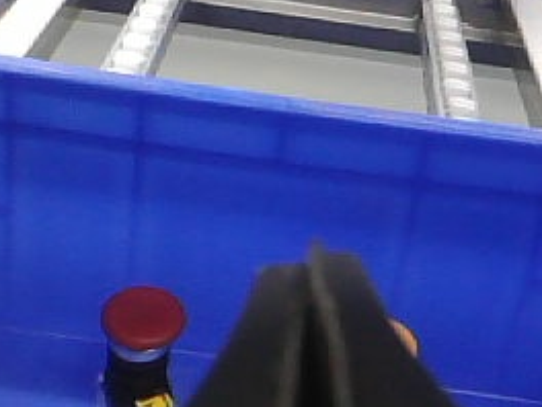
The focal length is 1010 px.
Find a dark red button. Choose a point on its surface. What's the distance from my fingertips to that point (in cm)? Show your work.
Where the fingertips would meet: at (315, 336), depth ≈ 11.7 cm
Dark red button: at (142, 317), depth ≈ 46.6 cm
Forward = object depth - fingertip depth = 46.6 - 11.7 = 34.9 cm
Right of the fingertips ≈ -7.0 cm
Down from the fingertips ≈ 8.7 cm
Distance = √(forward² + right² + down²) = √(34.9² + (-7.0)² + 8.7²) = 36.6 cm
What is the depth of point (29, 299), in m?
0.54
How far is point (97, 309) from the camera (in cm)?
53.9
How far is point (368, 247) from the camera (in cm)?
51.3
